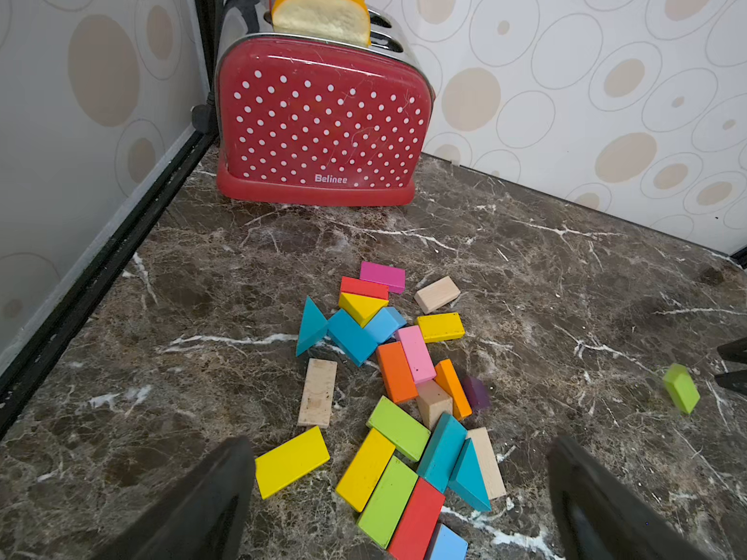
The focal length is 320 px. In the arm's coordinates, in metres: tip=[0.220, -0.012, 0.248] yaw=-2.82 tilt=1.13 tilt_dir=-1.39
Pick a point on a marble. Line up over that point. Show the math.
Marble: at (356, 385)
Going straight down, the gripper lands at: (319, 502)
Offset right in the picture ~ 0.026 m
Offset up in the picture ~ 0.100 m
Picture right, in the arm's axes = (cos(yaw), sin(yaw)) = (cos(-2.82), sin(-2.82)) = (-0.949, -0.316)
Picture up, in the arm's axes = (-sin(yaw), cos(yaw)) = (0.316, -0.949)
Move = offset right * picture right + offset up * picture up = 0.026 * (-0.949, -0.316) + 0.100 * (0.316, -0.949) = (0.007, -0.103) m
Target = tip + move = (0.220, -0.012) + (0.007, -0.103) = (0.227, -0.115) m
Distance to move = sqrt(0.007**2 + (-0.103)**2) = 0.103 m
Lined up before moving (within 0.02 m)? 0.103 >= 0.02, so no
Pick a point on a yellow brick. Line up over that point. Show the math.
Yellow brick: at (292, 461)
Going straight down, the gripper lands at: (319, 502)
Offset right in the picture ~ -0.029 m
Offset up in the picture ~ 0.028 m
Picture right, in the arm's axes = (cos(yaw), sin(yaw)) = (cos(-2.82), sin(-2.82)) = (-0.949, -0.316)
Picture up, in the arm's axes = (-sin(yaw), cos(yaw)) = (0.316, -0.949)
Move = offset right * picture right + offset up * picture up = -0.029 * (-0.949, -0.316) + 0.028 * (0.316, -0.949) = (0.036, -0.017) m
Target = tip + move = (0.220, -0.012) + (0.036, -0.017) = (0.256, -0.029) m
Distance to move = sqrt(0.036**2 + (-0.017)**2) = 0.040 m
Lined up before moving (within 0.02 m)? 0.040 >= 0.02, so no
